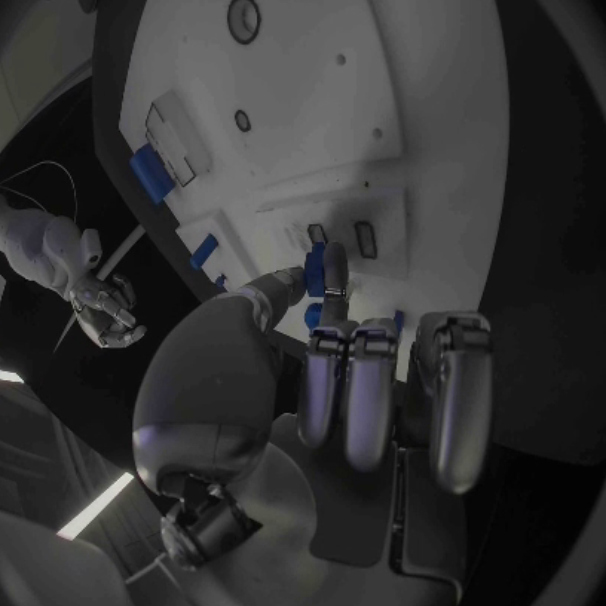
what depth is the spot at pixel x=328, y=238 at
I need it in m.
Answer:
0.140 m or so.
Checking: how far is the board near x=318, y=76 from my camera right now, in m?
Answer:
Close to 0.070 m.
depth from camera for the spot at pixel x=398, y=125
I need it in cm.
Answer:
Depth: 7.0 cm.
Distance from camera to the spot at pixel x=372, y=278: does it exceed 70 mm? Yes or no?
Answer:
Yes.
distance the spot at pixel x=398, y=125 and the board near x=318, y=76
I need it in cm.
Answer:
I get 4.0 cm.
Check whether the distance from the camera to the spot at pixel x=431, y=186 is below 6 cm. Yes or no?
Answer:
No.
